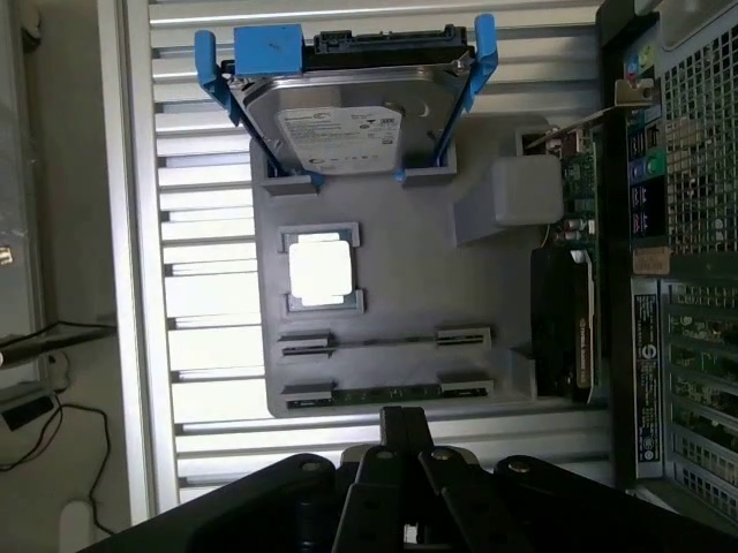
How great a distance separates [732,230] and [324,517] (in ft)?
0.809

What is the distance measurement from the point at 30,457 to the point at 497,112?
145.3cm

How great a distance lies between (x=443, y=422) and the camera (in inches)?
13.14

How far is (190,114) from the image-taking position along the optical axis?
33.5cm

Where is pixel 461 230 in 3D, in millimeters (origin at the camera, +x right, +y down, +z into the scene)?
(62, -34, 300)

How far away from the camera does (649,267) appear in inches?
11.58

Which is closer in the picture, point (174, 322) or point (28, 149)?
point (174, 322)

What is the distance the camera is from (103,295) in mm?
1150

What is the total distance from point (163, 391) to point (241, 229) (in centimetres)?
13.3

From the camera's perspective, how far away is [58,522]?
1.203 meters

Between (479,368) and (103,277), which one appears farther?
(103,277)

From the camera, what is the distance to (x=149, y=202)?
1.099 feet

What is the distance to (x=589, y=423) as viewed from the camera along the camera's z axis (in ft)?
1.094

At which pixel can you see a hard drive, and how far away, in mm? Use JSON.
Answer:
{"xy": [353, 121], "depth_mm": 222}

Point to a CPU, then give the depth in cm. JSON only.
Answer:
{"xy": [323, 269], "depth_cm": 31.3}

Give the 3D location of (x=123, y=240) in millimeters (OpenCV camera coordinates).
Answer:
(-180, -31, 333)

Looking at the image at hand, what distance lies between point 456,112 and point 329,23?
17.3 cm

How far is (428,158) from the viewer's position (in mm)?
293

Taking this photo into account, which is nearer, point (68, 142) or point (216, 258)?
point (216, 258)
